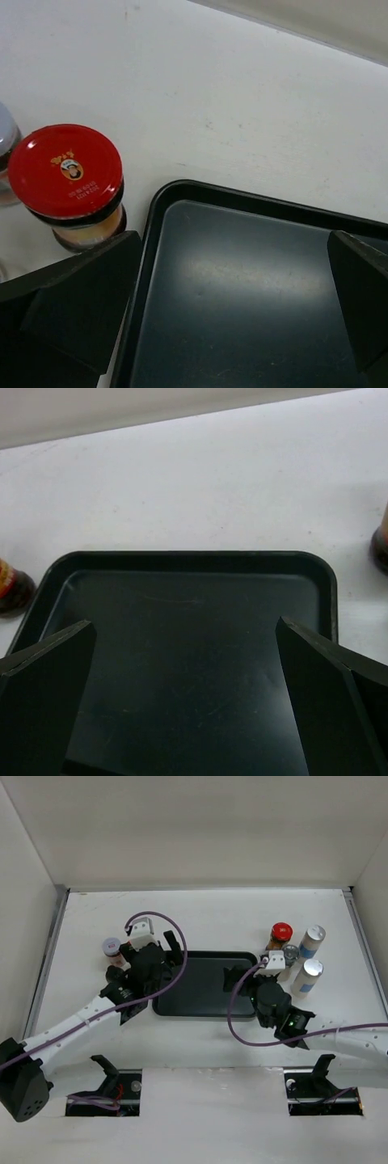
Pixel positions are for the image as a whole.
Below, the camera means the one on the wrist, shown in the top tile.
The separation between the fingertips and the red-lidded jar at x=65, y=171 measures 12 centimetres.
